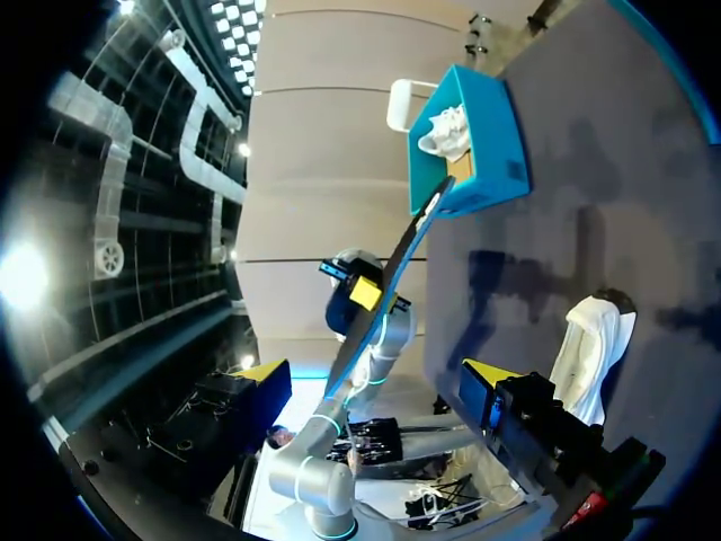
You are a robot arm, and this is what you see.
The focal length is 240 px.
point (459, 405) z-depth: 0.67 meters
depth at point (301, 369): 1.95 meters
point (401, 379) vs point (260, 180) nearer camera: point (260, 180)
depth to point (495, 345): 0.52 meters
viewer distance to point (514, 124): 0.37 meters
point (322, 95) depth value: 1.44 meters
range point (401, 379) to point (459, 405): 1.55 meters
